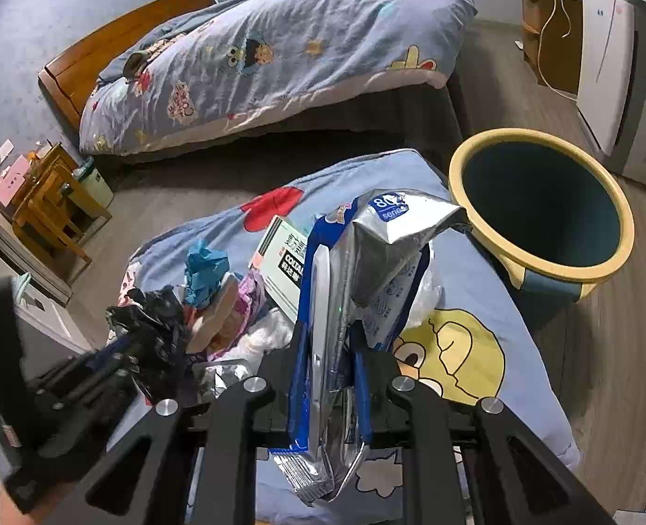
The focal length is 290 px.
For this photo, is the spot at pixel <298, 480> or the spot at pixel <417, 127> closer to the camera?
the spot at pixel <298, 480>

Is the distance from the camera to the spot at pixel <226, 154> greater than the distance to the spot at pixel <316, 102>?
yes

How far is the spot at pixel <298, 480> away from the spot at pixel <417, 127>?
600 mm

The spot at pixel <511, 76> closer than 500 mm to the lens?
no

